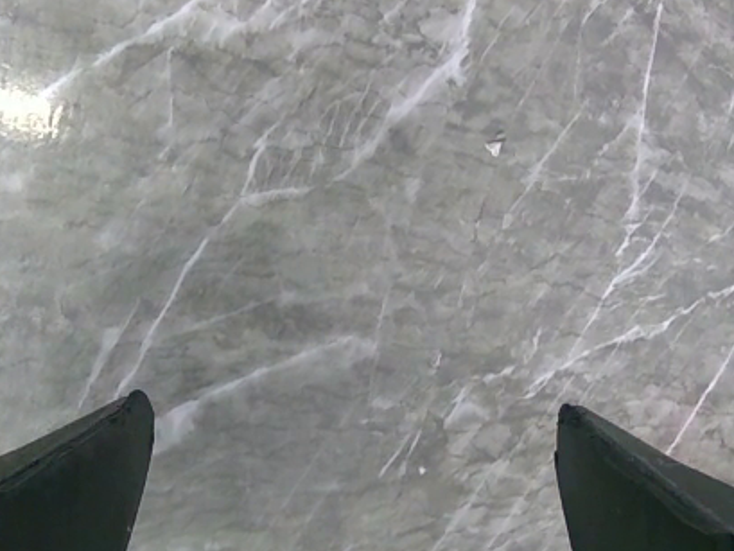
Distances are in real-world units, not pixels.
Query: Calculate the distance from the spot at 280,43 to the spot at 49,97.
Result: 90 mm
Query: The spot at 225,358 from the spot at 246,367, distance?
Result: 10 mm
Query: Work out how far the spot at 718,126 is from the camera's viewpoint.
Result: 389 mm
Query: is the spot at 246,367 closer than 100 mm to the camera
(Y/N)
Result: N
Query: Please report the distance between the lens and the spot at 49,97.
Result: 257 mm
